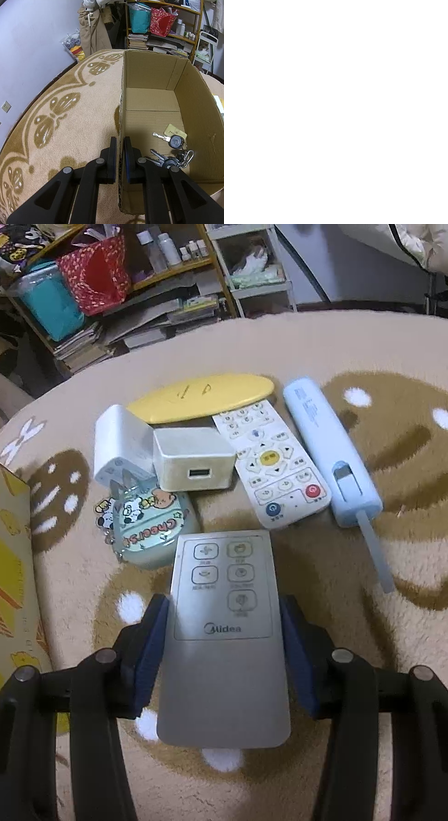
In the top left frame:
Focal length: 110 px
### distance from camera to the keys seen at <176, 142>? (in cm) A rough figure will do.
About 17 cm.

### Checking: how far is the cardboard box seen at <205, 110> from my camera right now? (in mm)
About 126 mm.

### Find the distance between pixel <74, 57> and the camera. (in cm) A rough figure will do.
About 100 cm.

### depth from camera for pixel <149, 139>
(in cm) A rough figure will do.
About 19 cm.

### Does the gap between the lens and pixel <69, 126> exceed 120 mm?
Yep.

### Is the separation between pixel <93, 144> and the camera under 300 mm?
Yep.

